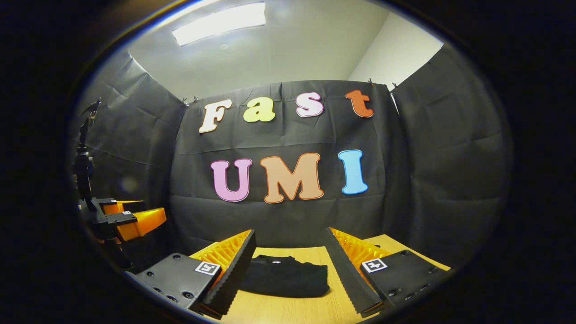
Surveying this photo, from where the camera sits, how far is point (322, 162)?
2.668ft

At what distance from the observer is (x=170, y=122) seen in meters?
0.87

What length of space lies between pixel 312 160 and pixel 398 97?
998mm

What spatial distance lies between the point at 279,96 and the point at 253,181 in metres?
0.67

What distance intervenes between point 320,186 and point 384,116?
71.5 centimetres

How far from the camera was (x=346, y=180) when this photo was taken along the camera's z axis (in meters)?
0.78

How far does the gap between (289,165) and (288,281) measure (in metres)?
0.66

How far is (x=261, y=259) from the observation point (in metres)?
0.59

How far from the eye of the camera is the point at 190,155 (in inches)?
35.25

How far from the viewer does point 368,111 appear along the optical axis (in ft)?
2.87

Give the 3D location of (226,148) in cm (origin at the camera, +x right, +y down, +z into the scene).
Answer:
(-37.9, -10.0, 87.6)

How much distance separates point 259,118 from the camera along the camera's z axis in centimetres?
90.7

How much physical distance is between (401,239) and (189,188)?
150.0 centimetres

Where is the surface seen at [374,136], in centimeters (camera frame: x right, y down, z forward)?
(54.8, -19.6, 83.0)

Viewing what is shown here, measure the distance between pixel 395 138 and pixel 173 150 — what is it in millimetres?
1619

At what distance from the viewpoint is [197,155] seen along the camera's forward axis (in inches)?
34.95

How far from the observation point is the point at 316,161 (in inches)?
32.02

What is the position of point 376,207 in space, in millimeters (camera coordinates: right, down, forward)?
(522, 286, 728)
